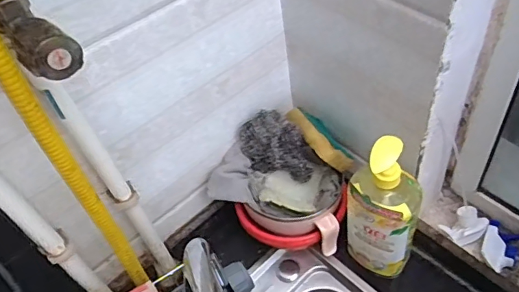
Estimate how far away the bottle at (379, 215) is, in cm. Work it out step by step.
Edge pixels: (398, 137), (368, 270)
Real size ~ 18.7 cm
Size in the image = sqrt((398 - 368)**2 + (270 - 137)**2) = 136 px
Focal length ~ 470 px
Distance from the camera = focal length * real size / size in the image = 470 * 18.7 / 136 = 64.6 cm
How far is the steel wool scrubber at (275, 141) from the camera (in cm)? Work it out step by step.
Edge pixels: (238, 144), (307, 145)
Real size ~ 10.6 cm
Size in the image = sqrt((307 - 238)**2 + (145 - 144)**2) = 69 px
Distance from the camera = focal length * real size / size in the image = 470 * 10.6 / 69 = 72.2 cm
